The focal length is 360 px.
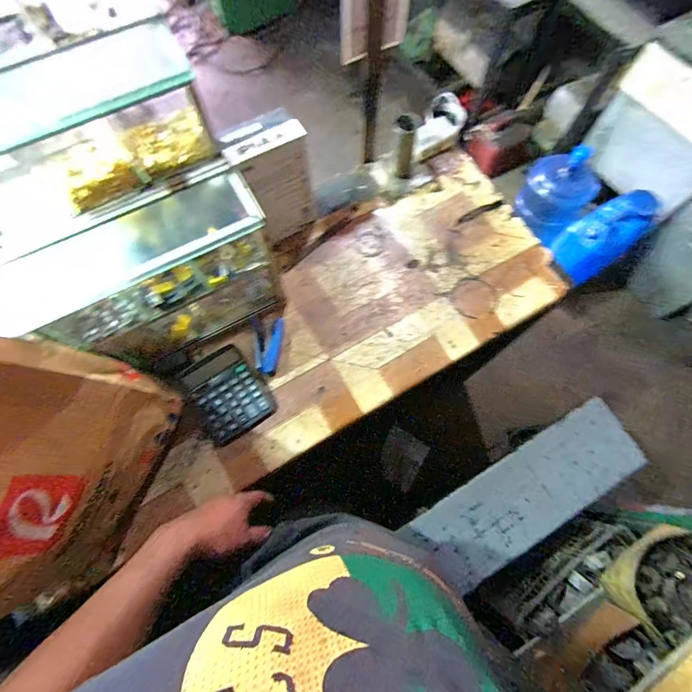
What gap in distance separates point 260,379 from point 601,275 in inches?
72.13

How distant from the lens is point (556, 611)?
3.117 ft

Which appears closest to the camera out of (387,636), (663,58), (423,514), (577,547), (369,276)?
(387,636)

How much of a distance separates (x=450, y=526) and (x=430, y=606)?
2.275 ft

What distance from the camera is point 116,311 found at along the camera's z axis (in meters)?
0.549

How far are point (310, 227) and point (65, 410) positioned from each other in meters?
0.551

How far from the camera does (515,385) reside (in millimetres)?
1083

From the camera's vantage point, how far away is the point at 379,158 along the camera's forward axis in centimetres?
84.8

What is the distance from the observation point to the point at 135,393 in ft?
1.648

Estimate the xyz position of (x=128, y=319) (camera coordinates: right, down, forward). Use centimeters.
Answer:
(-33.0, -4.1, 54.6)

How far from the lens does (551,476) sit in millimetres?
985

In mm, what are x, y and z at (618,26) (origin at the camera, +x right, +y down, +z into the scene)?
(1049, -1231, 1385)

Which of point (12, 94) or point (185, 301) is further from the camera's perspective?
point (12, 94)

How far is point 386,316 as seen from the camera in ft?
2.350

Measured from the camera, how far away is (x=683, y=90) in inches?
52.22

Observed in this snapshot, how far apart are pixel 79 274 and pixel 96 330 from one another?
21.1 cm

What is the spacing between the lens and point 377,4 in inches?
22.50

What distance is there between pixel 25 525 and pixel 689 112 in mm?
2155

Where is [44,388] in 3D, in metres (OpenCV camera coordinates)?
(-0.330, 0.047, 0.394)

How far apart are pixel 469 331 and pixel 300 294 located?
1.137ft

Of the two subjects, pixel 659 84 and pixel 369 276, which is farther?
pixel 659 84

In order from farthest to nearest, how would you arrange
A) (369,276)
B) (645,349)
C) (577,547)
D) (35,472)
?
(645,349) → (577,547) → (369,276) → (35,472)

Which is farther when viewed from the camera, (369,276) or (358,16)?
(369,276)
